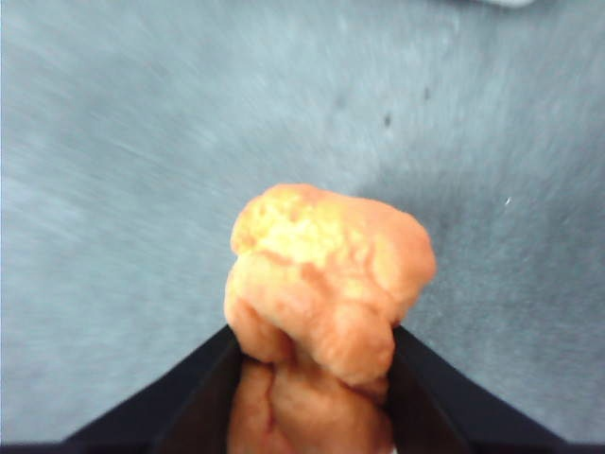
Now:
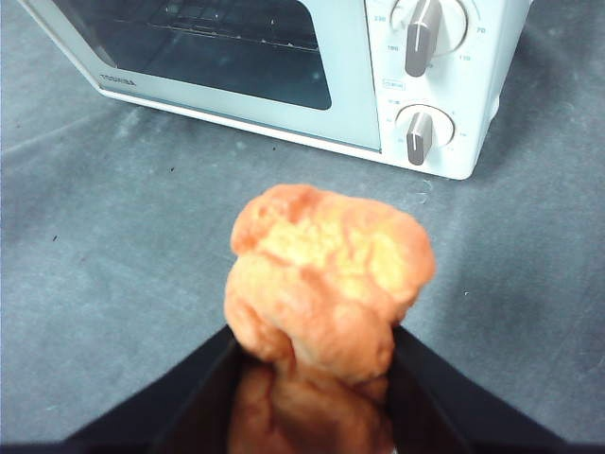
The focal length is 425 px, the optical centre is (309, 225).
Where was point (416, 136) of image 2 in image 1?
out of view
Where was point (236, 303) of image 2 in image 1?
moved
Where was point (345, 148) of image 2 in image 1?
out of view
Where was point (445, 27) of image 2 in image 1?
out of view
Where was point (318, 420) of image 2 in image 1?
moved
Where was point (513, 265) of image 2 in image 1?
[584, 155]
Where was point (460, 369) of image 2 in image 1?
[495, 319]
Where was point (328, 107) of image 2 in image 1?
out of view
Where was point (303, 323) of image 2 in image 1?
moved
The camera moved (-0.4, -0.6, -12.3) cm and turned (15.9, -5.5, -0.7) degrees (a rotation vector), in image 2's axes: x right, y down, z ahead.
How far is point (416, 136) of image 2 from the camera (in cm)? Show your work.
Match in image 1: out of view, so can't triangulate
Depth ≈ 25.5 cm
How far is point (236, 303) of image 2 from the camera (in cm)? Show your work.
Match in image 1: it moved, so can't triangulate
Depth ≈ 9.7 cm
